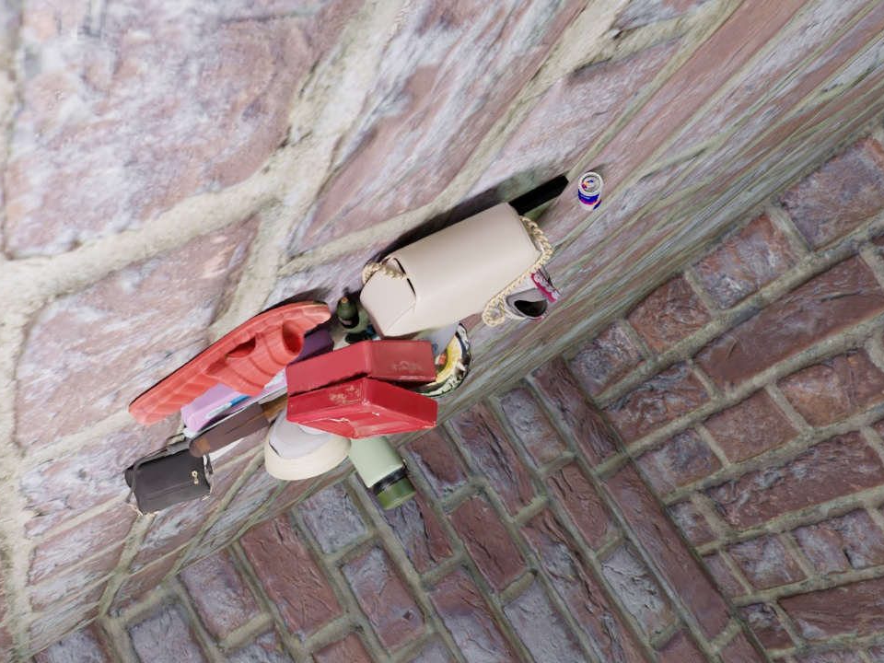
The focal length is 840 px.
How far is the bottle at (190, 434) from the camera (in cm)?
117.3
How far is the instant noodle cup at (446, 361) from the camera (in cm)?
132.4
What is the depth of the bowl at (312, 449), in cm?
141.9
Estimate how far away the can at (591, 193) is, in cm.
117.1
